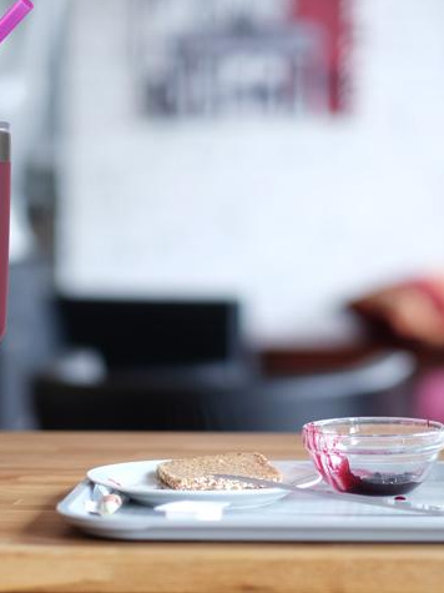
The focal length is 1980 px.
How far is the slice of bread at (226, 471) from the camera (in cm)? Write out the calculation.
Opposite edges: (157, 477), (277, 470)
Real span ~ 6.5 cm
Span in the image = sqrt((277 - 157)**2 + (477 - 470)**2) = 120 px
Distance from the camera = focal length * real span / span in the image = 1980 * 6.5 / 120 = 107.2 cm
